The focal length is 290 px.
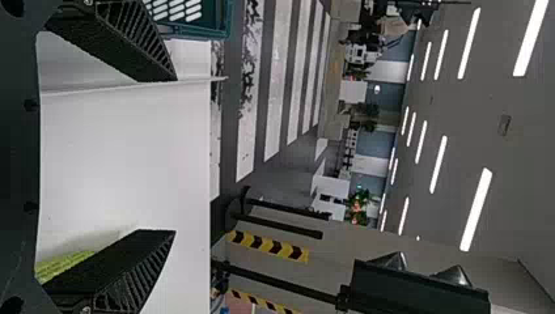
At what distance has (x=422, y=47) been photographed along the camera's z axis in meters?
11.13

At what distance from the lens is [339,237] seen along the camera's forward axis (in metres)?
2.84

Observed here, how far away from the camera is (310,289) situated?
67.29 inches

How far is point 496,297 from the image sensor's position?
2.16 metres

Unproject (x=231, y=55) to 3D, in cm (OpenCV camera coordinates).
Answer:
(-36.7, -79.1, 223.5)

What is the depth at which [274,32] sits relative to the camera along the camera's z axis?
3003 millimetres

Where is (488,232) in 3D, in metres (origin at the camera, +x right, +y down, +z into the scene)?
(2.484, 0.903, 3.306)

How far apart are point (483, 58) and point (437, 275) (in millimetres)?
4324

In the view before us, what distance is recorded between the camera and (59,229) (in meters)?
0.37

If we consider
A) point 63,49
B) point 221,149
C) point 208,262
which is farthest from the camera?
point 221,149

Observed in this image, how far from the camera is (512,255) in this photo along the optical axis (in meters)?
2.79

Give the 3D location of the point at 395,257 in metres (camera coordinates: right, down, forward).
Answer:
(0.756, 0.650, 1.806)

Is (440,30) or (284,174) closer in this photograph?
(284,174)

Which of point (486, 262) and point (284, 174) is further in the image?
point (284, 174)

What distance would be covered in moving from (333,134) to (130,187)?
21.426ft

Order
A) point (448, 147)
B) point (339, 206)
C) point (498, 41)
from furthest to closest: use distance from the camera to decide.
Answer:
point (339, 206), point (448, 147), point (498, 41)

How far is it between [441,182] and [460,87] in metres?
1.89

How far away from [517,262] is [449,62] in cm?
539.6

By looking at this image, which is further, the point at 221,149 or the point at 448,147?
the point at 448,147

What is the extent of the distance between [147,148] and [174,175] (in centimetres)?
10.4

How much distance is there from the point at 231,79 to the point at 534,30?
3.42 meters

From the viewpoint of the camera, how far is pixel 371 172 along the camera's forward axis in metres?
15.00

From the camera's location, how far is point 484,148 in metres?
3.86
